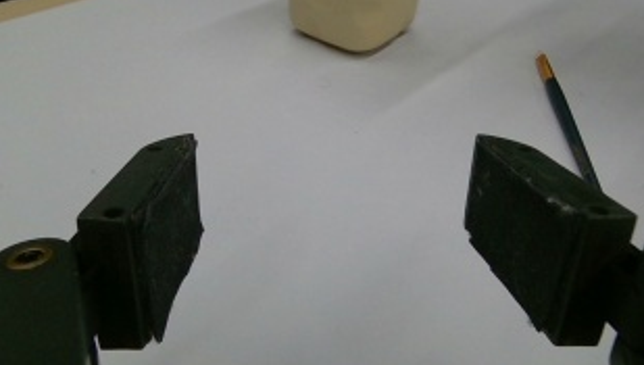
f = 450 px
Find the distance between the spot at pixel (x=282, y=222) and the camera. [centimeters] 21.8
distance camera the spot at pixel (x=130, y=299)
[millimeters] 72
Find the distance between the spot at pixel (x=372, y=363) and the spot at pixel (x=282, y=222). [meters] 0.077
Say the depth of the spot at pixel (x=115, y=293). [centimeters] 7.2
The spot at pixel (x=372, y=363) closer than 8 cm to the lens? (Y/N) N
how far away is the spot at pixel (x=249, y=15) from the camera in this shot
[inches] 15.0
